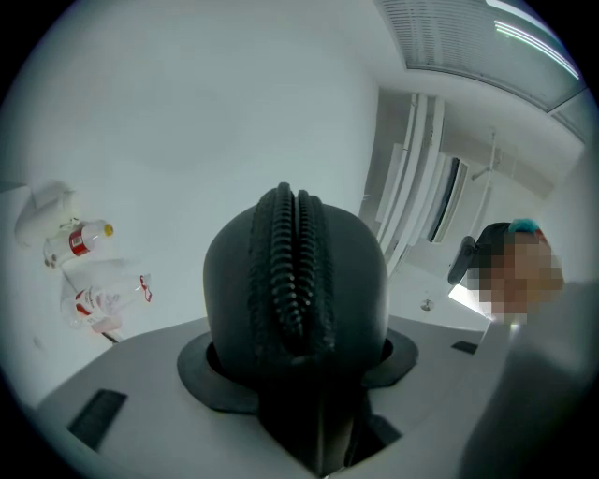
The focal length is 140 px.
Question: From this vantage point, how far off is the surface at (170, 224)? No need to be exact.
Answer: 32 cm

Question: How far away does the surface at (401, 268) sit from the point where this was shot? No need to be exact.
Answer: 190 cm

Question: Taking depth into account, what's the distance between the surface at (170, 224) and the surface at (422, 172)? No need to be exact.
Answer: 180 cm

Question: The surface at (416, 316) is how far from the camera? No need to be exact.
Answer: 189 cm

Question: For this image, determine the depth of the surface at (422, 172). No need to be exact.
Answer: 103 cm

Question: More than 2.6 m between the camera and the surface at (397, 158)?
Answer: No

